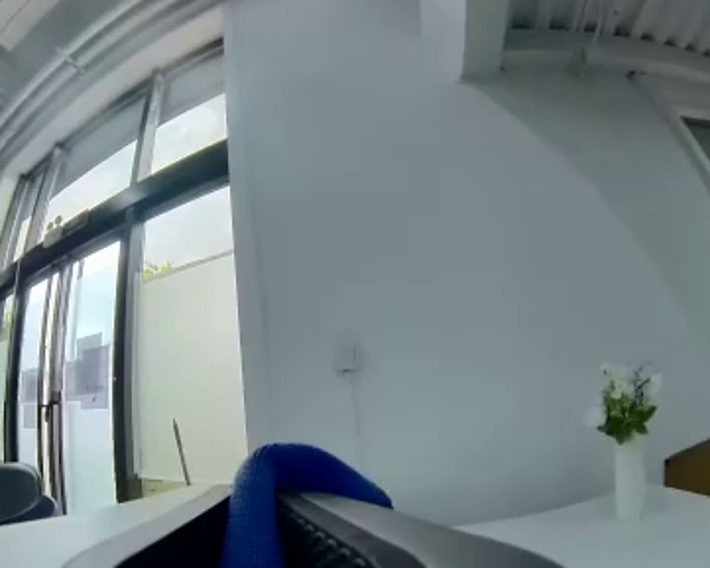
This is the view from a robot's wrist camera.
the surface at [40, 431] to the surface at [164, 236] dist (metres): 1.73
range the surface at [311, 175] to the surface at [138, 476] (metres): 1.77
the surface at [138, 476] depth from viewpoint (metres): 1.09
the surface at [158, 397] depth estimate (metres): 1.27
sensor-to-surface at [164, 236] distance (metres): 1.68
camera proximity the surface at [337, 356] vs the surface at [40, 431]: surface at [337, 356]
